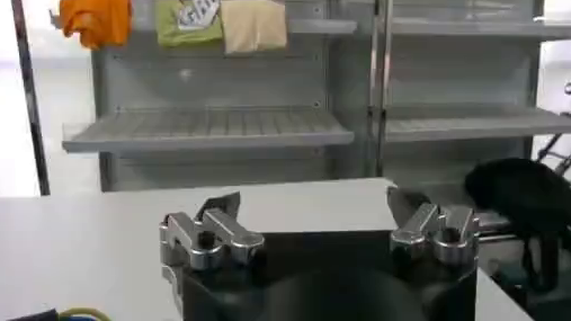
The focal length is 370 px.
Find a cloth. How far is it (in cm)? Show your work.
Pixel: (96, 14)
Edges: (61, 20), (130, 20)
Apparent span = 130 − 61 = 69 px
Physical span ≈ 18.4 cm
Depth = focal length × physical span ÷ apparent span = 370 × 18.4 ÷ 69 = 98.7 cm
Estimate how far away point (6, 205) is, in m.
0.55
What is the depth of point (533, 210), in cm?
124.7
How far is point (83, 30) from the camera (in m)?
1.02
